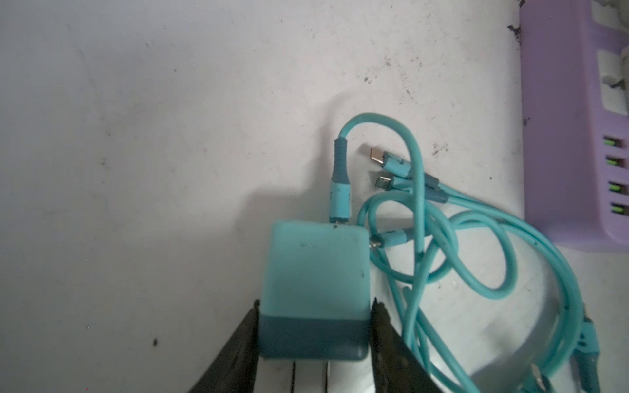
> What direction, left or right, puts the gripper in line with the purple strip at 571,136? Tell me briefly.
Right, no doubt.
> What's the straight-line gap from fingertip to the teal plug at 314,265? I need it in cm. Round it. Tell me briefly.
I estimate 3 cm.
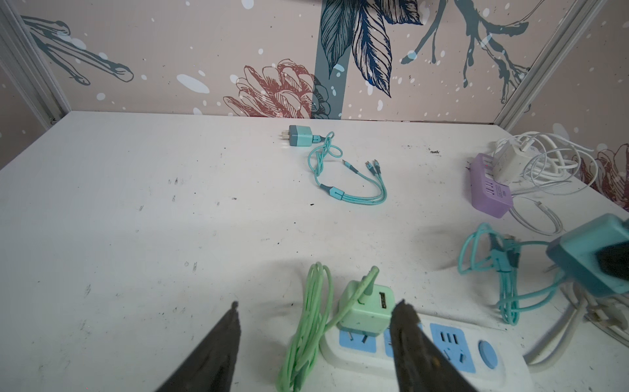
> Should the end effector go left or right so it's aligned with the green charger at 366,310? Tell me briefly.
My answer: right.
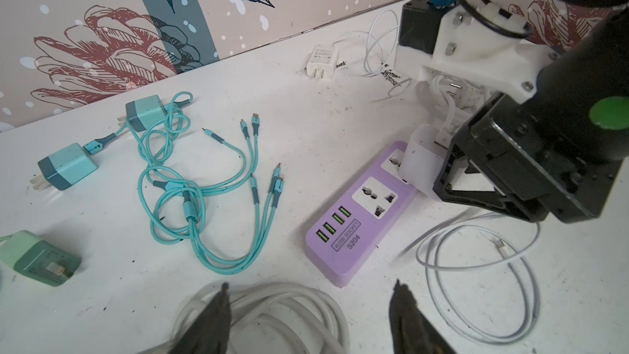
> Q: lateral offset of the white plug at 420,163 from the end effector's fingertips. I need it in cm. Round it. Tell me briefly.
About 11 cm to the right.
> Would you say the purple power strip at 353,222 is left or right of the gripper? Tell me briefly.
My answer: right.
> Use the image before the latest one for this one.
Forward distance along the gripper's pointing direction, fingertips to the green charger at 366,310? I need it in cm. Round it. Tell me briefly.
About 5 cm along the axis.
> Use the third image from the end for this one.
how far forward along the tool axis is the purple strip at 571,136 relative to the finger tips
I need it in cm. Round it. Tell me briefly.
Approximately 5 cm.
